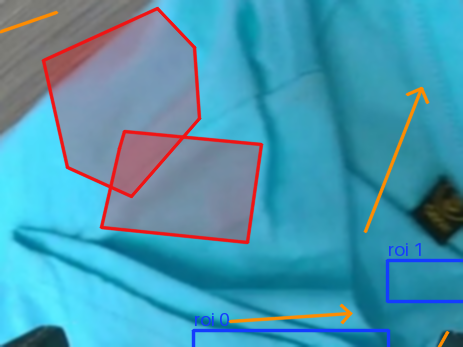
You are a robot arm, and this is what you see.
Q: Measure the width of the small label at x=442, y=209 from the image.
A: 1.6 centimeters.
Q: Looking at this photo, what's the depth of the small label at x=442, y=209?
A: 21.3 centimeters.
